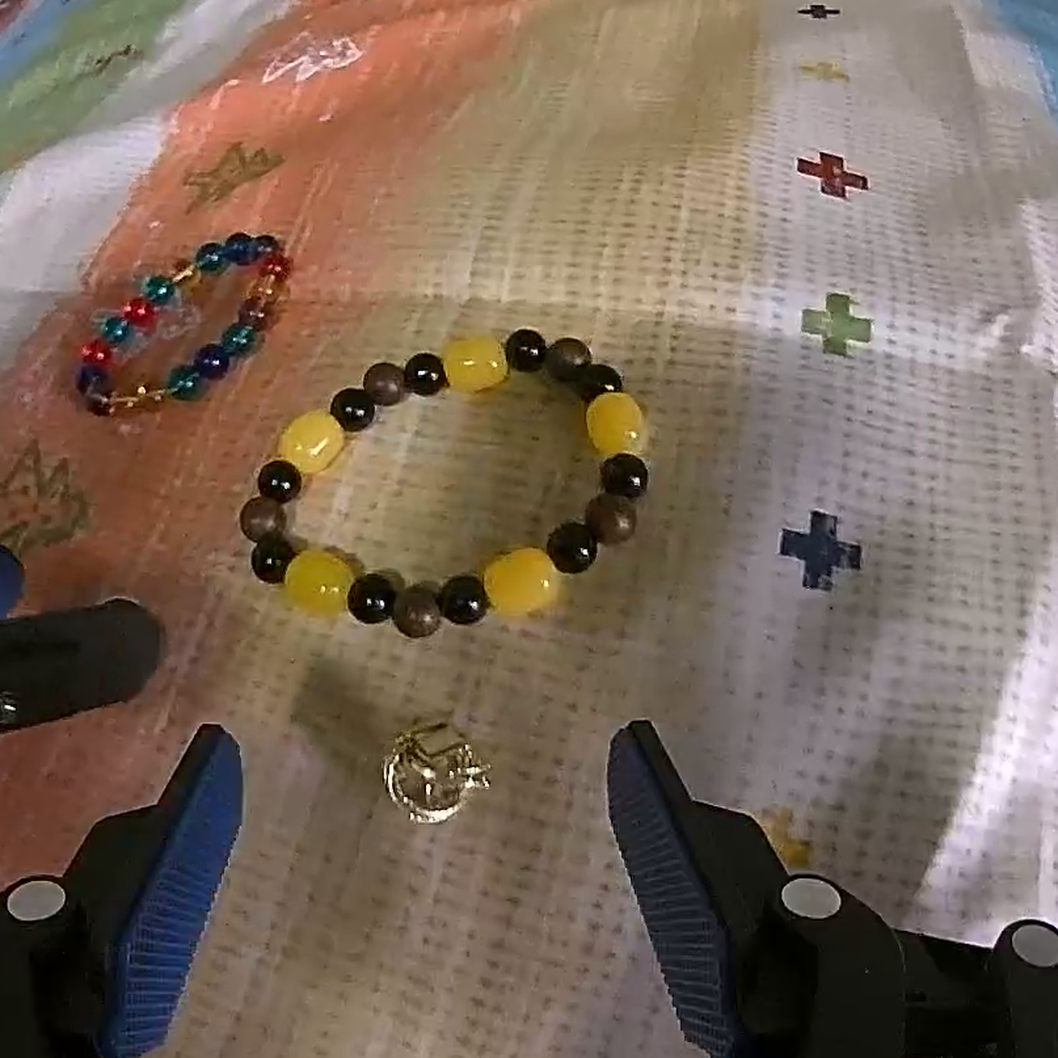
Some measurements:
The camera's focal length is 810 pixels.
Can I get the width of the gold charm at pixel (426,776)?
1.8 centimeters
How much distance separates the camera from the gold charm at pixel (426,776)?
14.3 centimeters
